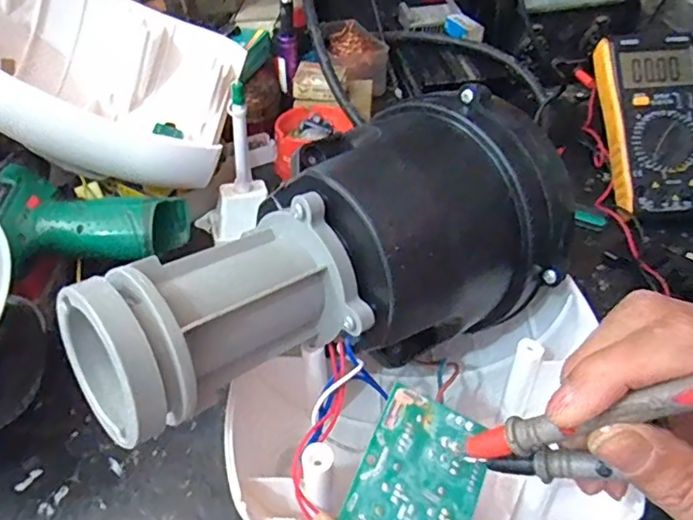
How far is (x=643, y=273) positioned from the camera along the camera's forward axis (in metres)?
0.462

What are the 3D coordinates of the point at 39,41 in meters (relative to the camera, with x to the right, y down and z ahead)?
(-0.272, -0.193, 0.502)

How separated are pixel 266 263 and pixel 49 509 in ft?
0.678

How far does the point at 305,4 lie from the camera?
0.599 m

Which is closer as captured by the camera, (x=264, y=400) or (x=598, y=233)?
(x=264, y=400)

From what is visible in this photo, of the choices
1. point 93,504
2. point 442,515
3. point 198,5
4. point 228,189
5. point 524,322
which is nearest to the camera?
point 442,515

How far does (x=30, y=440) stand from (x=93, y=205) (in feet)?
0.529

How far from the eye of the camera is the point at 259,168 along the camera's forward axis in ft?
1.944

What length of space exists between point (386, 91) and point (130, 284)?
544mm

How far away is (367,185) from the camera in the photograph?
0.871 feet

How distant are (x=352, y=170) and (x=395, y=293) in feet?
0.195

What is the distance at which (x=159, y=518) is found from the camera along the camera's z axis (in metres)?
0.332

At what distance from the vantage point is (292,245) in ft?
0.910

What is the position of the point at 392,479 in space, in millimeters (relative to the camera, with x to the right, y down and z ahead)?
(19, 89, 242)

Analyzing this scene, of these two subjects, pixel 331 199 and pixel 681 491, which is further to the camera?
pixel 331 199

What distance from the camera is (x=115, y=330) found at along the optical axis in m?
0.205

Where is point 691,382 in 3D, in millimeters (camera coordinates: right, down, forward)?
(103, 36, 181)

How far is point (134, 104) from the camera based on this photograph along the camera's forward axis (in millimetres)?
533

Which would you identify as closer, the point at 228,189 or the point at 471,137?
the point at 471,137

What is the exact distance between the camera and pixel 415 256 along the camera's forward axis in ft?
0.861

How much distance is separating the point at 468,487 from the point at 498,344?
0.153 metres

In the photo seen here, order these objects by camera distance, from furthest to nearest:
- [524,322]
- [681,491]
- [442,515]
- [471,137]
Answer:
[524,322] → [471,137] → [442,515] → [681,491]

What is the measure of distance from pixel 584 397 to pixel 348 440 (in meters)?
0.183
